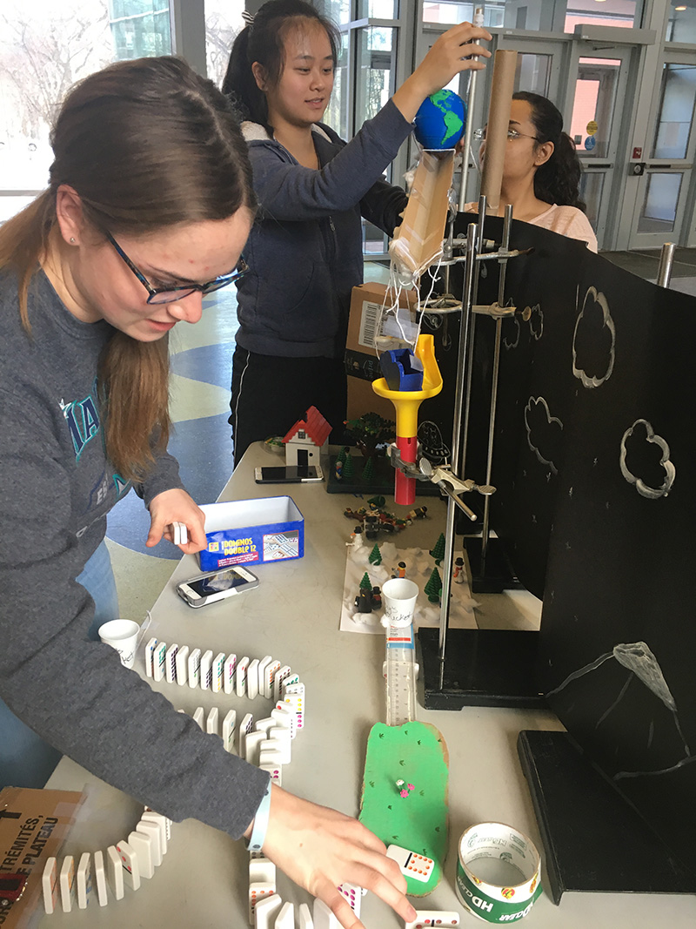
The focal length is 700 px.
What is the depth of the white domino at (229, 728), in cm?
85.2
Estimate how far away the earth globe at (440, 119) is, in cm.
108.8
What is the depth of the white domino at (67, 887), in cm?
68.1
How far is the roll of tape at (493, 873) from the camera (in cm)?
69.7
